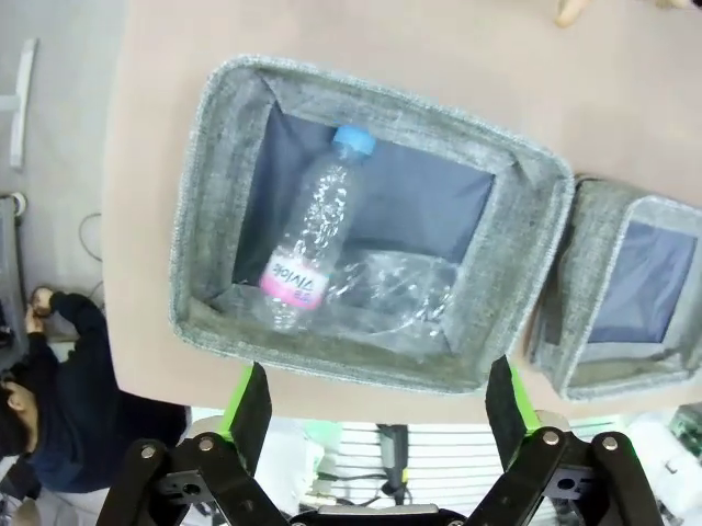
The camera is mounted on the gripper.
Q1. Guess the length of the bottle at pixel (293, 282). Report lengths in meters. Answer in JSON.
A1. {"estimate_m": 0.195}

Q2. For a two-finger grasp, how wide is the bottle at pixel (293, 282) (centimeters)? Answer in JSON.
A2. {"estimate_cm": 4.7}

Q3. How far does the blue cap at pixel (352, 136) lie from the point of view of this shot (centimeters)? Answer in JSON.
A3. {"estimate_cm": 30.8}

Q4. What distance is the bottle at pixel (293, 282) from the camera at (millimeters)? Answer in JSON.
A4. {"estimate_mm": 307}

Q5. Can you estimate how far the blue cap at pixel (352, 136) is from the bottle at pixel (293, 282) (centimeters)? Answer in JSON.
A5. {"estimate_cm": 12.6}

